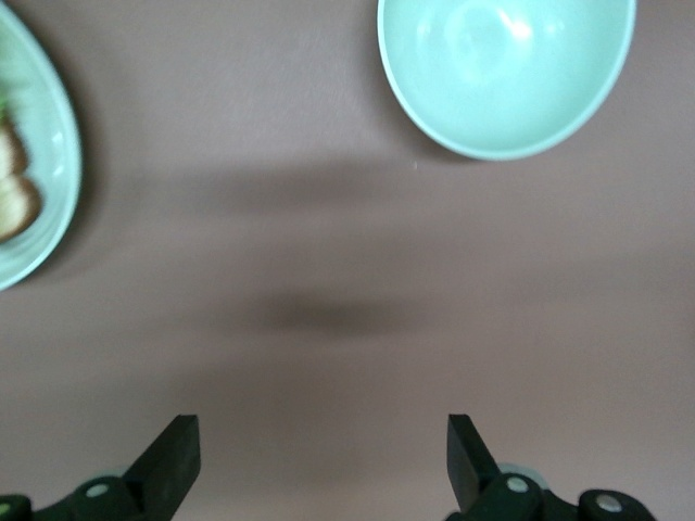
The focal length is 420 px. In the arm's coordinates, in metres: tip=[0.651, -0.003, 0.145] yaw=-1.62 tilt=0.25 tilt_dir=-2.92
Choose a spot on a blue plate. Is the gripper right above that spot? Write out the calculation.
Blue plate: at (41, 111)
Where the gripper would land: (321, 285)
Gap right in the picture ≈ -0.162 m
Gap up in the picture ≈ 0.121 m
Picture right, in the arm's axes = (cos(yaw), sin(yaw)) = (cos(-1.62), sin(-1.62)) = (-0.049, -0.999)
Picture up, in the arm's axes = (-sin(yaw), cos(yaw)) = (0.999, -0.049)
Move = gap right × picture right + gap up × picture up = -0.162 × (-0.049, -0.999) + 0.121 × (0.999, -0.049) = (0.129, 0.156) m
New position = tip + move = (0.651, -0.003) + (0.129, 0.156) = (0.780, 0.153) m
Length of the move = √(0.129² + 0.156²) = 0.202 m
Lined up (within 0.02 m)? 0.202 ≥ 0.02, so no
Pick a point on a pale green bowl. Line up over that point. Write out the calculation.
Pale green bowl: at (497, 78)
Where the gripper would land: (321, 285)
Gap right in the picture ≈ 0.114 m
Gap up in the picture ≈ 0.135 m
Picture right, in the arm's axes = (cos(yaw), sin(yaw)) = (cos(-1.62), sin(-1.62)) = (-0.049, -0.999)
Picture up, in the arm's axes = (-sin(yaw), cos(yaw)) = (0.999, -0.049)
Move = gap right × picture right + gap up × picture up = 0.114 × (-0.049, -0.999) + 0.135 × (0.999, -0.049) = (0.129, -0.121) m
New position = tip + move = (0.651, -0.003) + (0.129, -0.121) = (0.780, -0.124) m
Length of the move = √(0.129² + (-0.121)²) = 0.177 m
Lined up to begin with (within 0.02 m)? 0.177 ≥ 0.02, so no
